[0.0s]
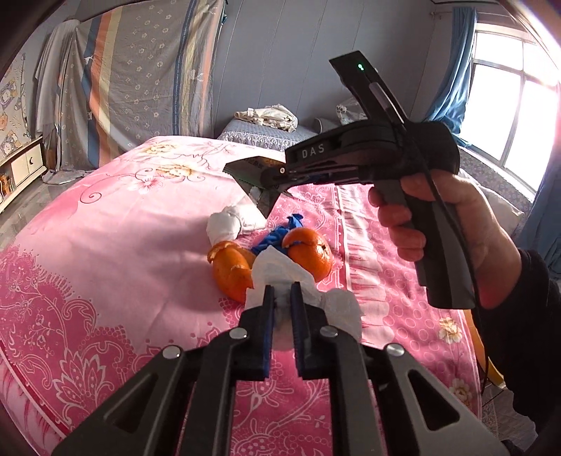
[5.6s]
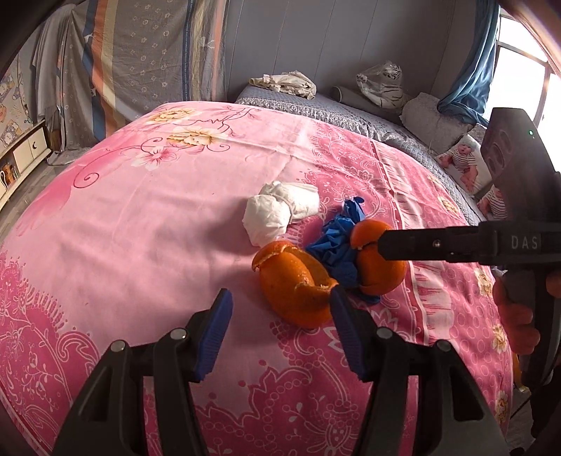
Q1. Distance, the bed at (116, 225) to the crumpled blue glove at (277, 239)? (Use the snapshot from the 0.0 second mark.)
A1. 20.6 cm

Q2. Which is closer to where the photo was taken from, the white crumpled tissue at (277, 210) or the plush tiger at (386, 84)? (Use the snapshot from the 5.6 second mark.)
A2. the white crumpled tissue

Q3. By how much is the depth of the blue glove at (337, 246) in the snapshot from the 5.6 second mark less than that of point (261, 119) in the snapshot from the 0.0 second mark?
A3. 132.0 cm

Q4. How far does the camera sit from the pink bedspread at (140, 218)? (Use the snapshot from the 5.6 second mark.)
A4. 16.5 cm

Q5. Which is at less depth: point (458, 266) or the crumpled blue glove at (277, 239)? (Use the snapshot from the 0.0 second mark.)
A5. point (458, 266)

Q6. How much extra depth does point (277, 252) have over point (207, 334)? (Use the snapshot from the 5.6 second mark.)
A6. 5.6 cm

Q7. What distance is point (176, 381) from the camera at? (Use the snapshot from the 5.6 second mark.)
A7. 5.1 cm

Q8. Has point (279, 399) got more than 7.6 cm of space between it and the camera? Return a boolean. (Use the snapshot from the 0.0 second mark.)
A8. true

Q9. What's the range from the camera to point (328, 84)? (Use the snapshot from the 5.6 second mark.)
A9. 165.5 cm

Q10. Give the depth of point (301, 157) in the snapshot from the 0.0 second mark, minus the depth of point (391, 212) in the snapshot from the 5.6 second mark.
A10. -9.9 cm

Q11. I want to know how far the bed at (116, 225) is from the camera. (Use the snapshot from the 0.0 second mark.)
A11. 21.4 cm

